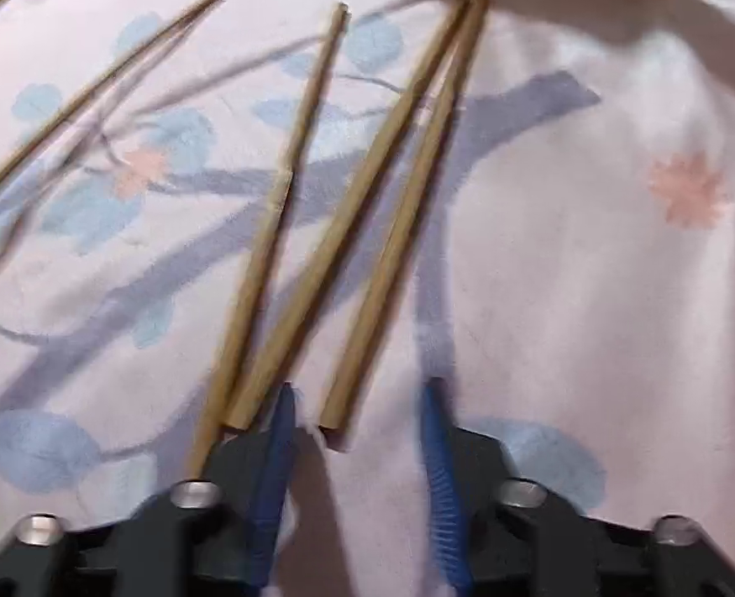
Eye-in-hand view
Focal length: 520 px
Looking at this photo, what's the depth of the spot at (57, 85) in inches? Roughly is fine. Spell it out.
Nine inches

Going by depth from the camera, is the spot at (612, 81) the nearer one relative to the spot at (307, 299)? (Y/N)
N

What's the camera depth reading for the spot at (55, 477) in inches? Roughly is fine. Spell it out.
Five inches

